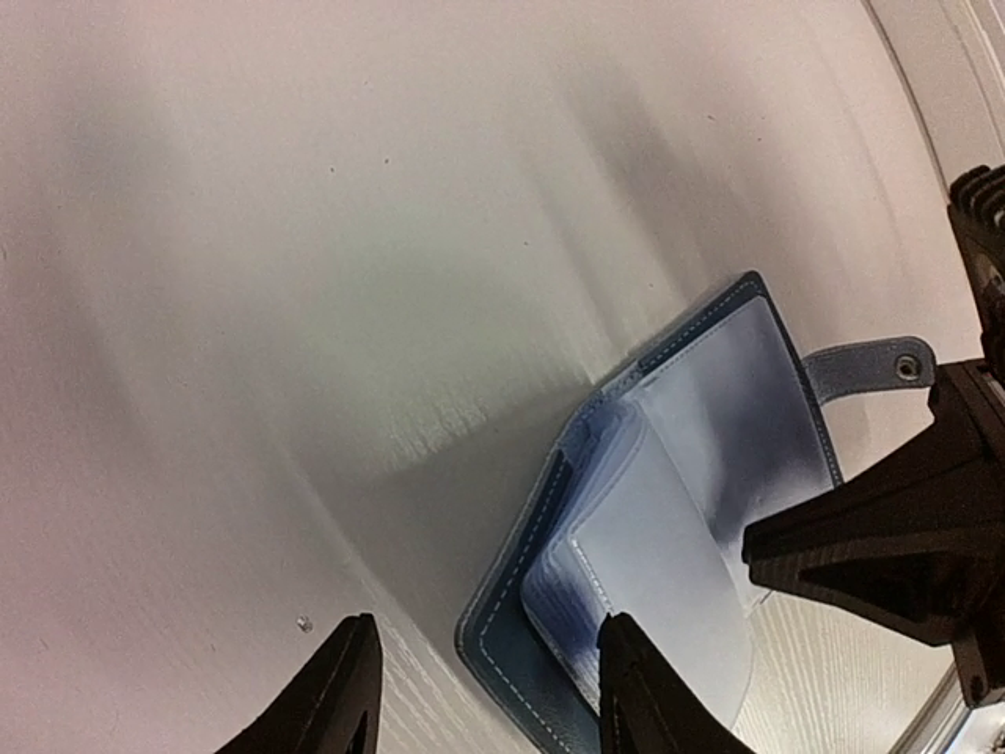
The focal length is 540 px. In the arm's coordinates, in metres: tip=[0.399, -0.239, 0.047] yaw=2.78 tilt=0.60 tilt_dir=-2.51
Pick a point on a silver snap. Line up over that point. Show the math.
Silver snap: at (908, 368)
Going straight down, the gripper lands at: (432, 579)
Offset right in the image ≈ 0.146 m
Offset up in the image ≈ 0.055 m
Image right, in the arm's axes = (cos(yaw), sin(yaw)) = (cos(2.78), sin(2.78)) = (-0.935, 0.354)
Image up, in the arm's axes = (-sin(yaw), cos(yaw)) = (-0.354, -0.935)
Move = offset right × image right + offset up × image up = 0.146 × (-0.935, 0.354) + 0.055 × (-0.354, -0.935) = (-0.156, 0.000) m
Target = tip + move = (0.399, -0.239) + (-0.156, 0.000) = (0.243, -0.239) m
Distance to move = √((-0.156)² + 0.000²) = 0.156 m
Lined up already (within 0.02 m)? 0.156 ≥ 0.02, so no
